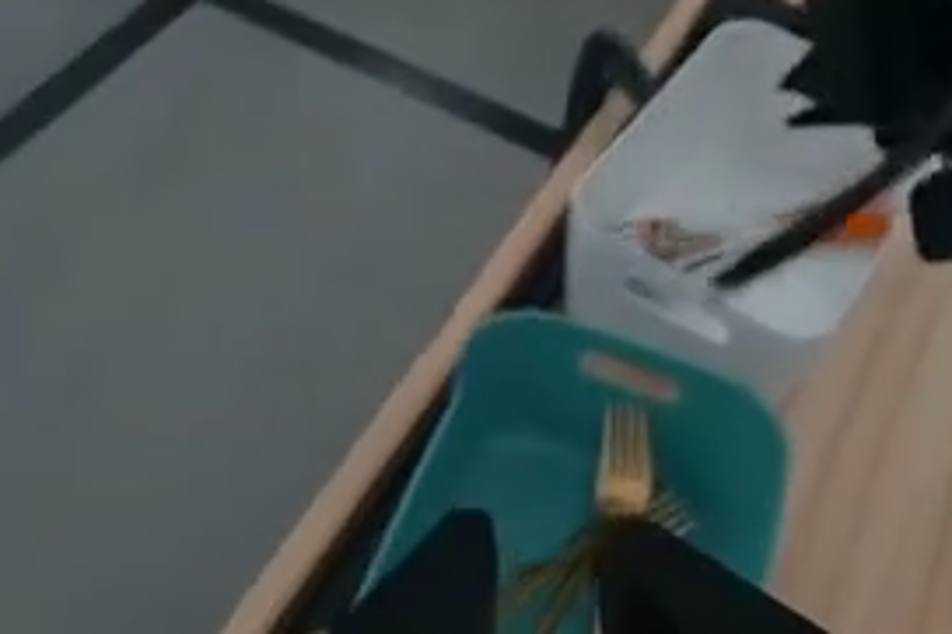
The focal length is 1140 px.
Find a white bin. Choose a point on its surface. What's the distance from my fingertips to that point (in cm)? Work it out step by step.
Where the fingertips would meet: pixel (567, 576), depth ≈ 11.0 cm
White bin: pixel (708, 162), depth ≈ 65.4 cm
Ahead = object depth − fingertip depth = 65.4 − 11.0 = 54.4 cm
Right of the fingertips ≈ 13.2 cm
Down from the fingertips ≈ -14.3 cm
Straight-line distance = √(ahead² + right² + down²) = √(54.4² + 13.2² + (-14.3)²) = 57.8 cm
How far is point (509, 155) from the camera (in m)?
1.82
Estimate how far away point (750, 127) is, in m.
0.65
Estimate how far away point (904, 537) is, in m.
0.54
